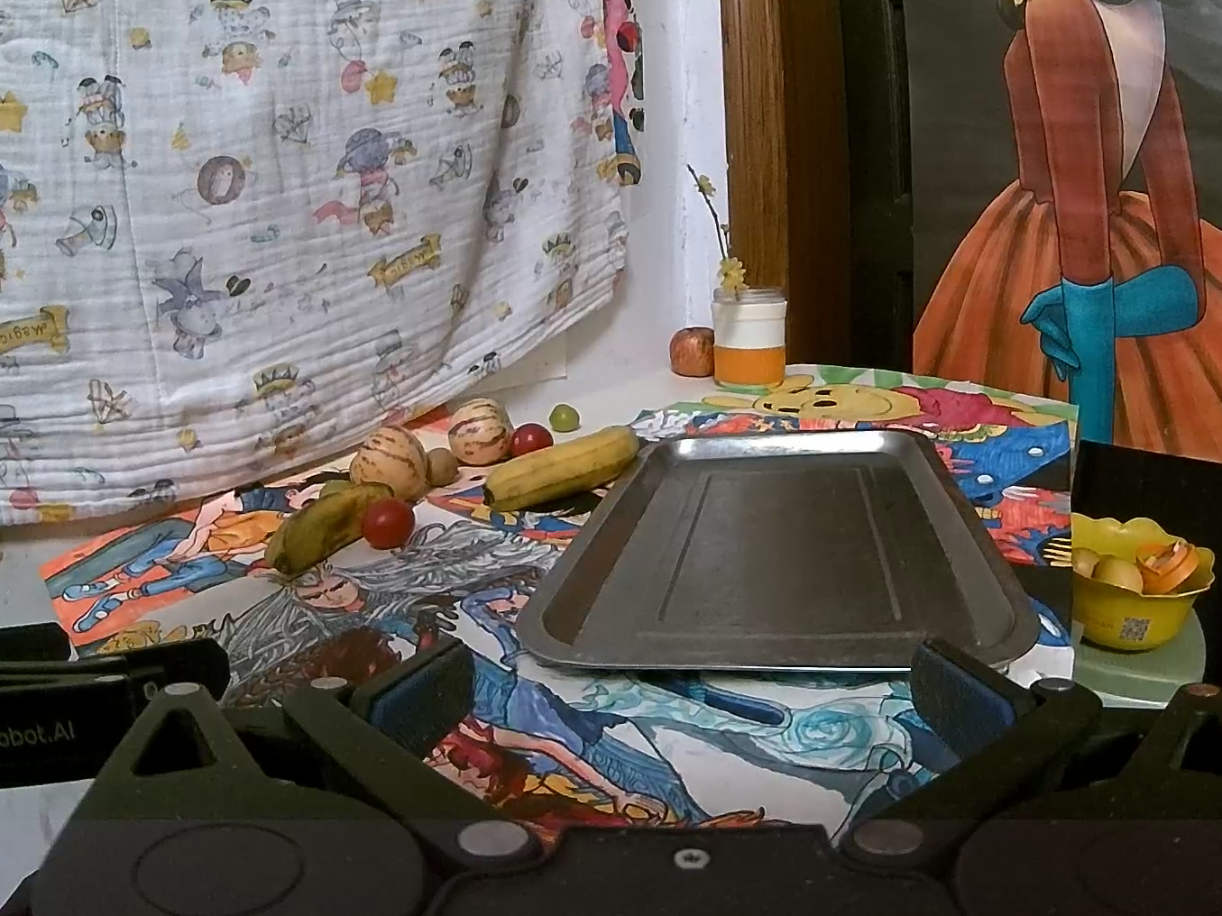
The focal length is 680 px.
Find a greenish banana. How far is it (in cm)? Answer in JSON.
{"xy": [324, 536], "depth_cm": 33.4}
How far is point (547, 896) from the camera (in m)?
0.048
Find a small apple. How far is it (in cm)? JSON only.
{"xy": [691, 350], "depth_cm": 76.9}
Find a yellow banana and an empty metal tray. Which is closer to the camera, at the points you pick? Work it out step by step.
Yellow banana: pixel (564, 466), depth ≈ 40.8 cm
Empty metal tray: pixel (776, 554), depth ≈ 33.5 cm
Depths: 33.5 < 40.8
Closer to the camera: empty metal tray
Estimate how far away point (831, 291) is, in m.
0.873
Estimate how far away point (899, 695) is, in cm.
21.7
